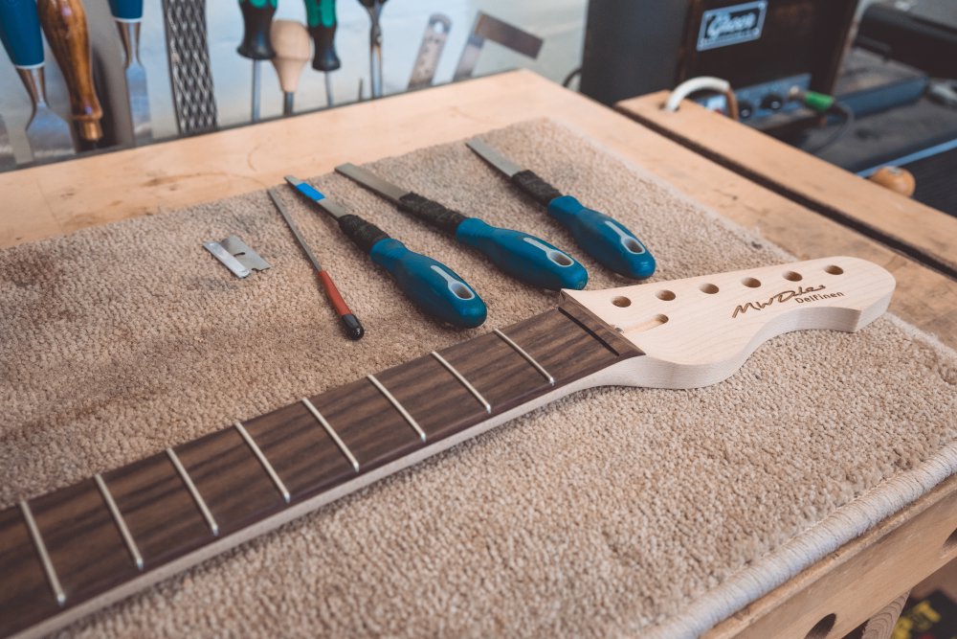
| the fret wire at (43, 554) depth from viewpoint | 0.46 m. |
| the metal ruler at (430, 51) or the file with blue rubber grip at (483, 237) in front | The file with blue rubber grip. |
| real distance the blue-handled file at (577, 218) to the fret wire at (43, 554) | 0.35 m. |
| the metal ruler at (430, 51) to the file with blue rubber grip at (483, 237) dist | 0.42 m. |
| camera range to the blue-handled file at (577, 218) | 0.66 m. |
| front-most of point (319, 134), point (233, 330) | Point (233, 330). |
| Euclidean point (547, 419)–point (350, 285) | 0.15 m. |
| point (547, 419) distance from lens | 0.55 m. |
